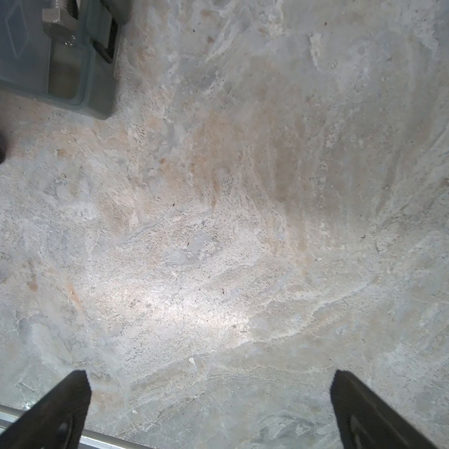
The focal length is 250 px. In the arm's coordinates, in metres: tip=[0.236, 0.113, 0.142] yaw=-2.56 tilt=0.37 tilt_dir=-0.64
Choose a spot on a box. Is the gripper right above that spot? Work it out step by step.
Box: at (95, 101)
Spot straight below the gripper: (226, 283)
Offset right in the picture ~ -0.093 m
Offset up in the picture ~ 0.135 m
Picture right, in the arm's axes = (cos(yaw), sin(yaw)) = (cos(-2.56), sin(-2.56)) = (-0.836, -0.549)
Picture up, in the arm's axes = (-sin(yaw), cos(yaw)) = (0.549, -0.836)
Move = offset right * picture right + offset up * picture up = -0.093 * (-0.836, -0.549) + 0.135 * (0.549, -0.836) = (0.152, -0.062) m
New position = tip + move = (0.236, 0.113) + (0.152, -0.062) = (0.388, 0.051) m
Length of the move = sqrt(0.152**2 + (-0.062)**2) = 0.164 m
Lined up (within 0.02 m)? 0.164 >= 0.02, so no
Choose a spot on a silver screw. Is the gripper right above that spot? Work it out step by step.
Silver screw: at (57, 17)
Spot straight below the gripper: (226, 283)
Offset right in the picture ~ -0.120 m
Offset up in the picture ~ 0.192 m
Picture right, in the arm's axes = (cos(yaw), sin(yaw)) = (cos(-2.56), sin(-2.56)) = (-0.836, -0.549)
Picture up, in the arm's axes = (-sin(yaw), cos(yaw)) = (0.549, -0.836)
Move = offset right * picture right + offset up * picture up = -0.120 * (-0.836, -0.549) + 0.192 * (0.549, -0.836) = (0.206, -0.095) m
New position = tip + move = (0.236, 0.113) + (0.206, -0.095) = (0.442, 0.018) m
Length of the move = sqrt(0.206**2 + (-0.095)**2) = 0.227 m
Lined up (within 0.02 m)? 0.227 >= 0.02, so no
